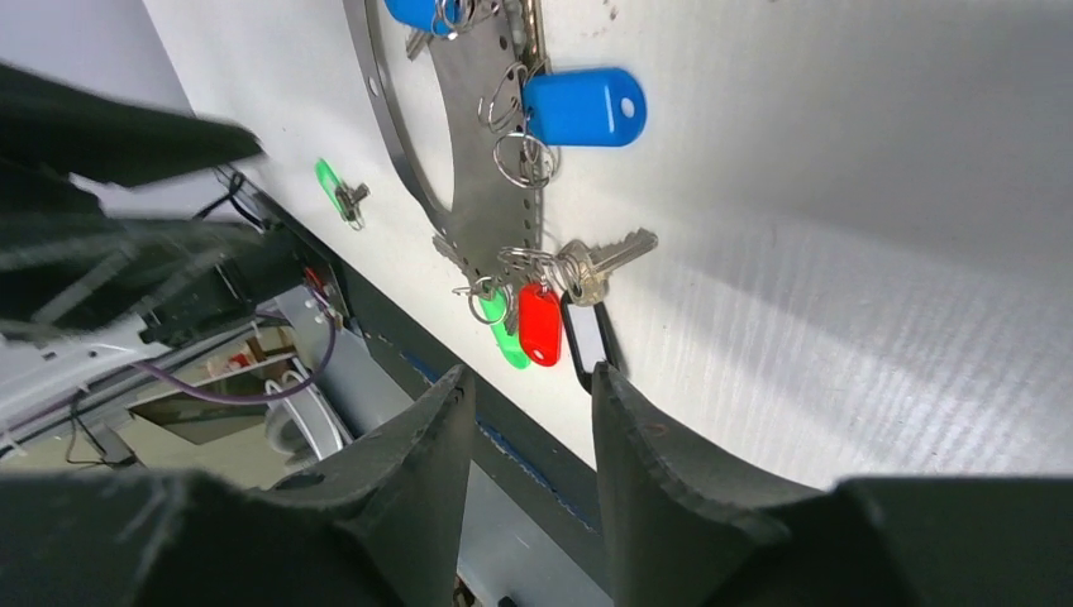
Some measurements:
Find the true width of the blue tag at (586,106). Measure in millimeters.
21 mm
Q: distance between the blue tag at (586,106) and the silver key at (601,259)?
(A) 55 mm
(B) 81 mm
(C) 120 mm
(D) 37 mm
(A)
